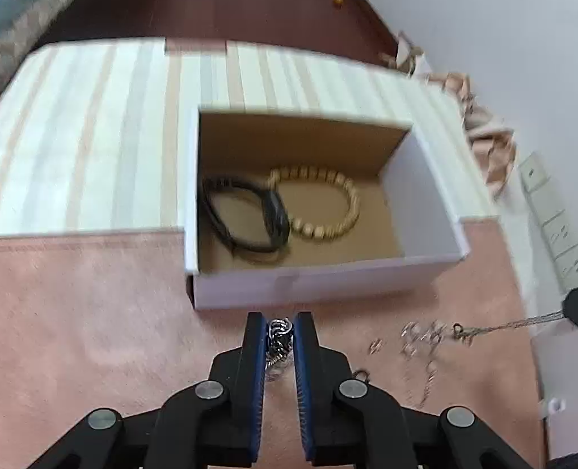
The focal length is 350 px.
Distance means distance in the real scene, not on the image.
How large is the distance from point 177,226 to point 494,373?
0.996ft

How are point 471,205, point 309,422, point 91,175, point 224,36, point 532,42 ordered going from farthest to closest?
1. point 224,36
2. point 532,42
3. point 471,205
4. point 91,175
5. point 309,422

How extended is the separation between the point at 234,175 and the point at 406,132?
148mm

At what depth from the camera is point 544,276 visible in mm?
691

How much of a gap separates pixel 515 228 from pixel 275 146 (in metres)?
0.731

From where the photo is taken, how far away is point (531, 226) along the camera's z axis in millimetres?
733

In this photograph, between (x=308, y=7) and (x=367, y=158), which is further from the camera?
(x=308, y=7)

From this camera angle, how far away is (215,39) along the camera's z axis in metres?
1.094

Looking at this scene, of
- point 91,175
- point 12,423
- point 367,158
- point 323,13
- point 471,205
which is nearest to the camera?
point 12,423

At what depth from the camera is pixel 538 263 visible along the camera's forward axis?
0.713 meters

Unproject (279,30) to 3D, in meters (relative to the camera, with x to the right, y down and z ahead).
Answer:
(-0.030, -0.811, 1.214)

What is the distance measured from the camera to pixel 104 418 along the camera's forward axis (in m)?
0.065

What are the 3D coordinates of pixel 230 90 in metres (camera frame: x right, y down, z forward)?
(-0.060, -0.149, 0.336)

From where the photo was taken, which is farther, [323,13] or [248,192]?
[323,13]

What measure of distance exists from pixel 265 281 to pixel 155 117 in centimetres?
20.6

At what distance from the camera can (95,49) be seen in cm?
32.7

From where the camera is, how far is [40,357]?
0.599 ft

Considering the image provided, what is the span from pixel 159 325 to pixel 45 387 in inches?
3.77

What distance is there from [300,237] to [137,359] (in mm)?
152

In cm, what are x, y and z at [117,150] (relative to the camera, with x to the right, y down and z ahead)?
(-15.0, -7.4, 27.2)

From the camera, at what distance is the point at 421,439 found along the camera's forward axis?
0.066 meters

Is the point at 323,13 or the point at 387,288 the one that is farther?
the point at 323,13

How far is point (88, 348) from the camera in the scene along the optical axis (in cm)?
19.7
